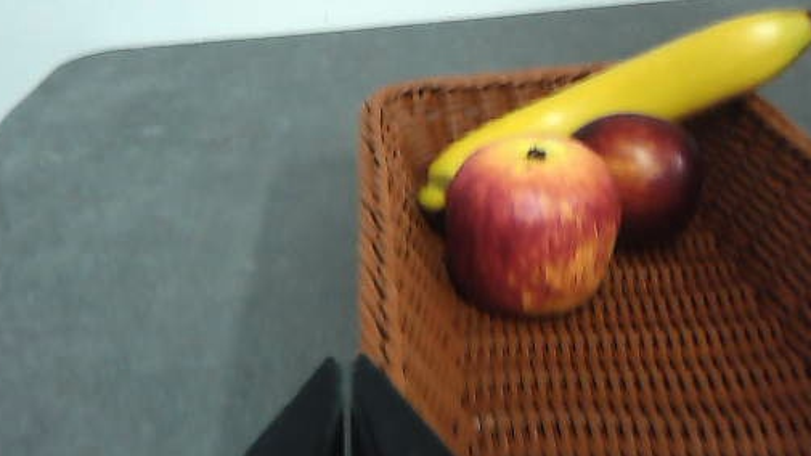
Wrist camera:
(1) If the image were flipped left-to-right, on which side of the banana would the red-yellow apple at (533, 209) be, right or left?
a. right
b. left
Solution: a.
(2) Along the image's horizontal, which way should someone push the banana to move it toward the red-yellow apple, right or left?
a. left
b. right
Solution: a.
